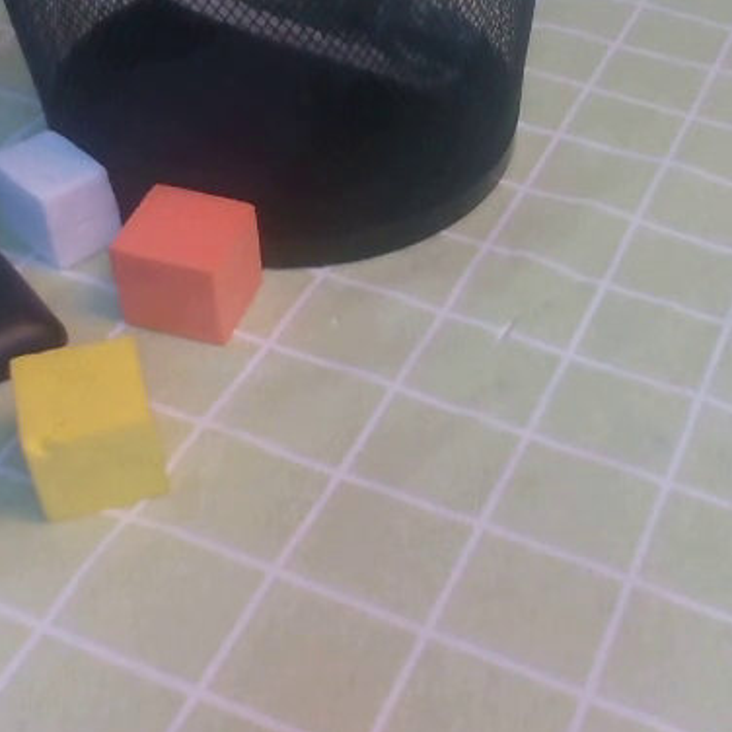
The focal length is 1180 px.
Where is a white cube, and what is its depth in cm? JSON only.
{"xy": [53, 191], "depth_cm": 39.5}
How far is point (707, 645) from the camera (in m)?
0.34
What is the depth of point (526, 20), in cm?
43.3
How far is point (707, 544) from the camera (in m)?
0.37
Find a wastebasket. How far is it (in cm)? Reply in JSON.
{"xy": [279, 32], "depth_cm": 36.8}
